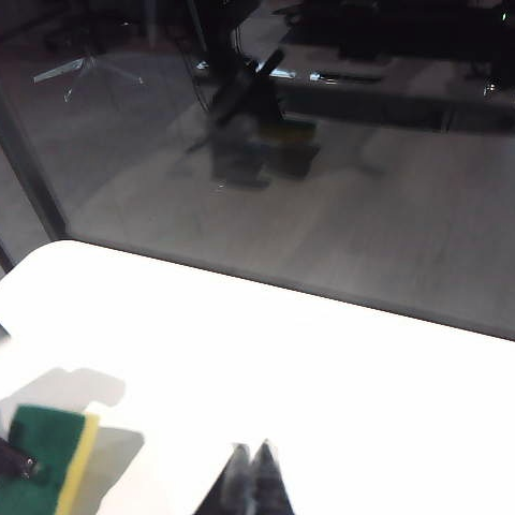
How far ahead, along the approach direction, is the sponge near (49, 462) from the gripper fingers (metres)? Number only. 0.195
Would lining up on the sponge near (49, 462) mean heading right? Nope.
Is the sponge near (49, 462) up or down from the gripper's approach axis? down
